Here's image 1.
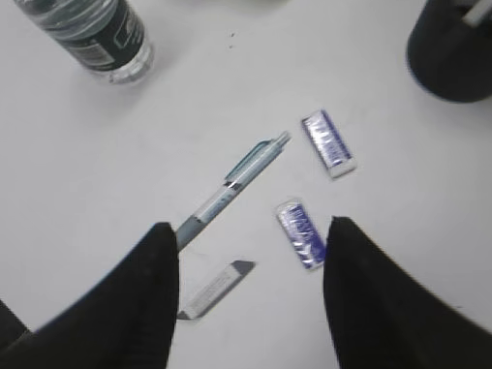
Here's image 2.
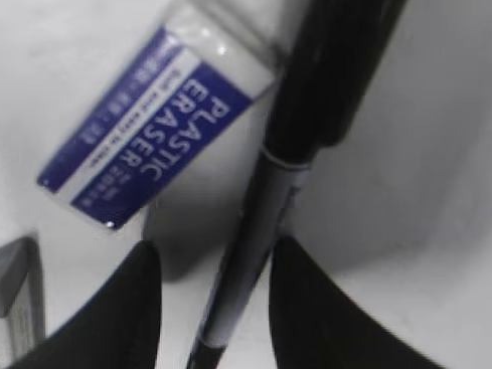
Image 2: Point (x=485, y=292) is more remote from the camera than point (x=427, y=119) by 2.9 cm.
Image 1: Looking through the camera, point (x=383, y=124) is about 36.1 cm away.
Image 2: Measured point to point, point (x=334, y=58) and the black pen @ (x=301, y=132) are 1.4 cm apart.
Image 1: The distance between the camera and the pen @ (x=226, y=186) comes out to 36.3 cm.
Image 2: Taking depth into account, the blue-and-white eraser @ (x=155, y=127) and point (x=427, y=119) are 5.1 cm apart.
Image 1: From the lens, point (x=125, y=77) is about 38.0 cm away.
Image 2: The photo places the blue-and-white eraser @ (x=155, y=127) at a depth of 8.9 cm.
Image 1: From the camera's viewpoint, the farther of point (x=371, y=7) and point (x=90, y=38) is point (x=371, y=7).
